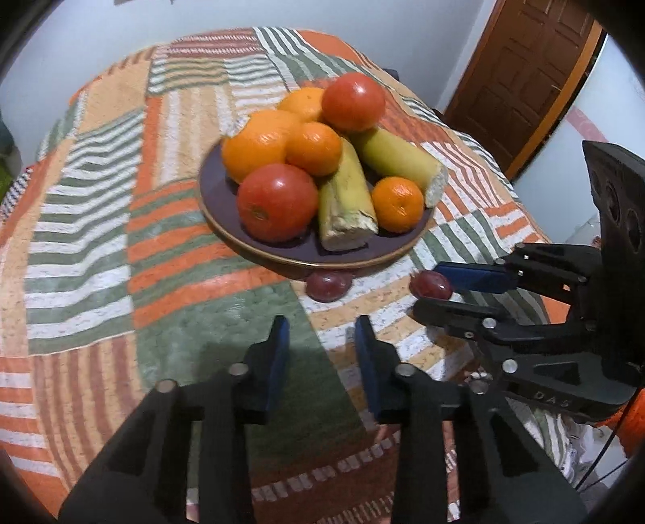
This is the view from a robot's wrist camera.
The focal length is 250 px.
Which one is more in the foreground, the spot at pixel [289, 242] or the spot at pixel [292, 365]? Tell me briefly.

The spot at pixel [292, 365], I think.

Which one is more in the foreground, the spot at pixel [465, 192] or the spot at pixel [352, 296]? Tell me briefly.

The spot at pixel [352, 296], I think.

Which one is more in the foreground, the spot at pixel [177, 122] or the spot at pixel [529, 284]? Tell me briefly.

The spot at pixel [529, 284], I think.

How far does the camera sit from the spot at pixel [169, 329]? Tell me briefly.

12.2cm from the camera.

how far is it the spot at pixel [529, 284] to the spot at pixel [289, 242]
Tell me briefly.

15.7cm

